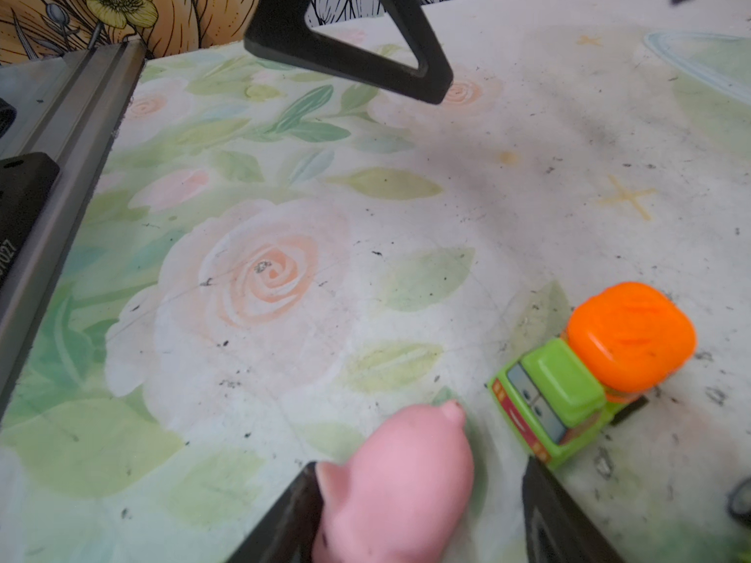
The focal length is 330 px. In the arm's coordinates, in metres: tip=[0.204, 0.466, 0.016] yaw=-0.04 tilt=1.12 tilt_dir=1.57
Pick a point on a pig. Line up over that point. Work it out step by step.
Pig: pixel (398, 499)
Going straight down, the gripper lands at: (419, 478)
Gap right in the image ≈ -0.004 m
Gap up in the image ≈ -0.007 m
Image right, in the arm's axes = (cos(yaw), sin(yaw)) = (cos(-0.04), sin(-0.04)) = (0.999, -0.040)
Image up, in the arm's axes = (-sin(yaw), cos(yaw)) = (0.040, 0.999)
Move = gap right × image right + gap up × image up = -0.004 × (0.999, -0.040) + (-0.007) × (0.040, 0.999) = (-0.004, -0.007) m
Target = tip + move = (0.204, 0.466) + (-0.004, -0.007) = (0.200, 0.459) m
Distance to move = √((-0.004)² + (-0.007)²) = 0.008 m
Lined up before the move (within 0.02 m)? 0.008 < 0.02, so yes
